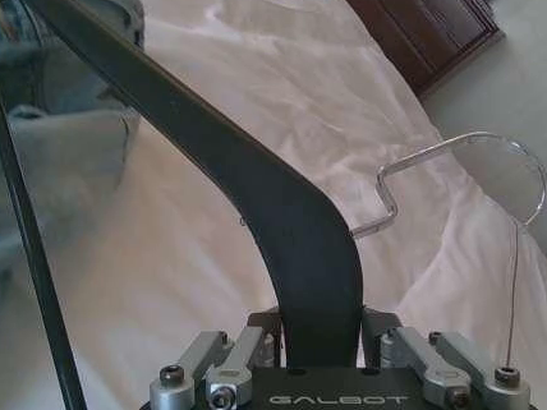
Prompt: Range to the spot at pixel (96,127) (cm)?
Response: 39.5

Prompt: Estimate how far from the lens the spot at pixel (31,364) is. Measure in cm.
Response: 33.8

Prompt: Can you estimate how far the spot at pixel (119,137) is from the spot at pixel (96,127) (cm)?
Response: 2.7

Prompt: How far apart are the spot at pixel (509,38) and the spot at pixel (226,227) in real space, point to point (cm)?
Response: 319.7

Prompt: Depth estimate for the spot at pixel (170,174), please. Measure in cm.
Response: 54.6

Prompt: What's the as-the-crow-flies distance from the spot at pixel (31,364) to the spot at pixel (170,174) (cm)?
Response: 25.5

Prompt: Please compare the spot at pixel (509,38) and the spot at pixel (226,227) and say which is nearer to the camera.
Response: spot at pixel (226,227)

